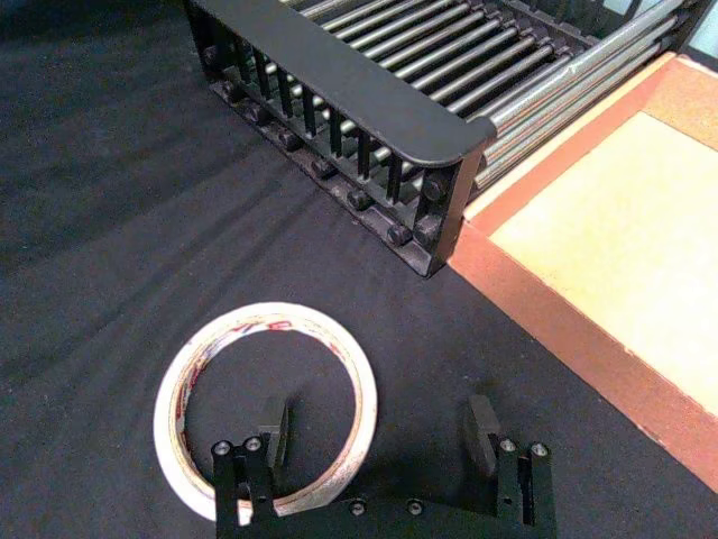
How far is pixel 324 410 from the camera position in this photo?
0.188 m

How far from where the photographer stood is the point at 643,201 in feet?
0.829

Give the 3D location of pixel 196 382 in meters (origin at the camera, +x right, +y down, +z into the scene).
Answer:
(-0.073, 0.047, 0.195)

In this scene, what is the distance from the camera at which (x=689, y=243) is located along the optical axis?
0.778 ft

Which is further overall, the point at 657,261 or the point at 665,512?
the point at 657,261

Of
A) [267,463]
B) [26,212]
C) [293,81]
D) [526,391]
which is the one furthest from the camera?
[293,81]

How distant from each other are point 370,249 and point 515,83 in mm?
177

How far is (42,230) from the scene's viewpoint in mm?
242

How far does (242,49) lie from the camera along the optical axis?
27.3 centimetres

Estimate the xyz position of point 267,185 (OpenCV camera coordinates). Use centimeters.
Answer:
(-5.5, -5.3, 26.0)

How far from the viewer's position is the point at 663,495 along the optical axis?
17.2 cm

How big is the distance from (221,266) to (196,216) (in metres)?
0.039

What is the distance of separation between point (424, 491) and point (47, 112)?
1.090 feet

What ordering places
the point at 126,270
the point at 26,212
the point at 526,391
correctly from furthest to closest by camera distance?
the point at 26,212, the point at 126,270, the point at 526,391

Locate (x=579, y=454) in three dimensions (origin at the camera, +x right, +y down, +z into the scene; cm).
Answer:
(9.0, 7.3, 18.0)

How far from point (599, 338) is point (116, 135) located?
0.300 meters

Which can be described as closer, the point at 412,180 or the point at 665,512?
the point at 665,512

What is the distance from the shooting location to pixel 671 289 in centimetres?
22.1

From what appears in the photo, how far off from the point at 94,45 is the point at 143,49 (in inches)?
1.59

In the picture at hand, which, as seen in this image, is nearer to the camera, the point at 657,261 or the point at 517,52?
the point at 657,261

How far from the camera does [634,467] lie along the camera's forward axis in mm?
178

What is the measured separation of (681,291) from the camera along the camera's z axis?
221 mm

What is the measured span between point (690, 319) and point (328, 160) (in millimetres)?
200
